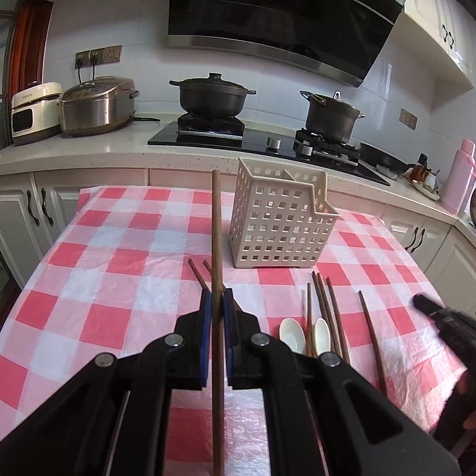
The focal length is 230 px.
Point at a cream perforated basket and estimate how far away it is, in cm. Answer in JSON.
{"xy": [282, 220], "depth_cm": 29.3}
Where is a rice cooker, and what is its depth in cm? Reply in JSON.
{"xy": [96, 104], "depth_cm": 56.7}
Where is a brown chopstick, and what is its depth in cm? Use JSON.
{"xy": [216, 234], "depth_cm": 15.7}
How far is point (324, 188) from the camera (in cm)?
33.2
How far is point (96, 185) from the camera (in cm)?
53.1
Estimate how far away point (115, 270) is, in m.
0.308
